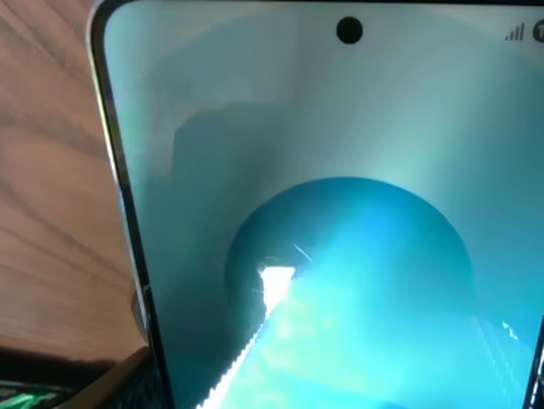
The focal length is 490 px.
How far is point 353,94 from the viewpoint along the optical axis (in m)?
0.07

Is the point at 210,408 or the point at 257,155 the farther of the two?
the point at 210,408

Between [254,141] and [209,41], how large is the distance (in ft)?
0.05

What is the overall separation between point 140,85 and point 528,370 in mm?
79

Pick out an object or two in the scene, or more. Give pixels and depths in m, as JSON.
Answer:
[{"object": "phone", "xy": [346, 232], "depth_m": 0.075}]

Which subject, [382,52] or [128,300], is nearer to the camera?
[382,52]

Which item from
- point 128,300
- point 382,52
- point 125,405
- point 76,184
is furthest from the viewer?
point 128,300

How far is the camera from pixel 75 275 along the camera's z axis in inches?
11.99

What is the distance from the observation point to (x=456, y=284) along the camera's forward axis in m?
0.07

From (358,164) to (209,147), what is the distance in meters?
0.02

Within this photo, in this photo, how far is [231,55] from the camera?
0.07m

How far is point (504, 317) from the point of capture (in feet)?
0.25

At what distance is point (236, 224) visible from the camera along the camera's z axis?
7.8 centimetres

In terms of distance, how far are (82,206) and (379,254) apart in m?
0.20

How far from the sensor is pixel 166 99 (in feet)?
0.24

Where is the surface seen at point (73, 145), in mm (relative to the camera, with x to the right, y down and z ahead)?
(-78, -24, 211)

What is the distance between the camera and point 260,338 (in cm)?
8.7

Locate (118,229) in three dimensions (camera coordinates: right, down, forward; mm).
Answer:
(-79, 13, 271)
